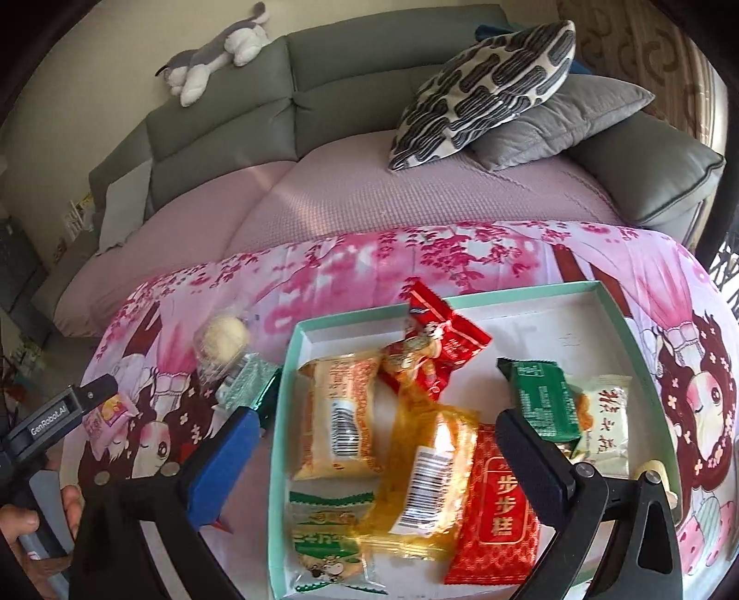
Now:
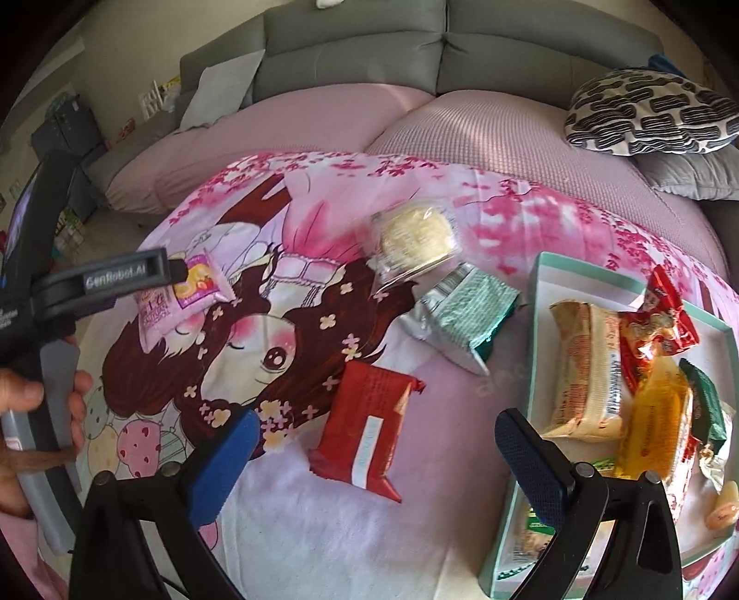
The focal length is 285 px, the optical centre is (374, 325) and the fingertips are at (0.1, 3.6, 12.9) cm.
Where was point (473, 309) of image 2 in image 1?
[244, 392]
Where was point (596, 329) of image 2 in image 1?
[318, 384]
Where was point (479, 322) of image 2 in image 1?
[248, 400]
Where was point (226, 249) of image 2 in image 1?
[128, 377]
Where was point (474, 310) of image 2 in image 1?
[245, 392]
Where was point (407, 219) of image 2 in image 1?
[205, 334]
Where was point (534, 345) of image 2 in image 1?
[277, 409]
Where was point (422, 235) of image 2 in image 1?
[214, 344]
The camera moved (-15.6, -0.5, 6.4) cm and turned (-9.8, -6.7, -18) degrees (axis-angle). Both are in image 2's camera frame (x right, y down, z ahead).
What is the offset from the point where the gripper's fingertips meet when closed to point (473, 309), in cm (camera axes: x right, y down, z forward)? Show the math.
Match in image 1: (244, 392)
Lens distortion: too large to triangulate
Depth ≈ 17.5 cm
Right of the camera ≈ 6.3 cm
Down from the camera ≈ -1.0 cm
Offset = (right, down, depth) - fingertips = (6.3, -1.0, 17.5) - (0.1, 3.6, 12.9) = (6.2, -4.6, 4.6) cm
Would the fingertips close on that exact spot? no
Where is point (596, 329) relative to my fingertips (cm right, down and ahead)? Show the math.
Match in image 1: (318, 384)
Lens distortion: too large to triangulate
Depth ≈ 13.4 cm
Right of the camera ≈ 13.4 cm
Down from the camera ≈ 0.2 cm
Offset = (right, down, depth) - fingertips = (13.4, 0.2, 13.4) - (0.1, 3.6, 12.9) = (13.3, -3.4, 0.5) cm
Would the fingertips close on that exact spot? no
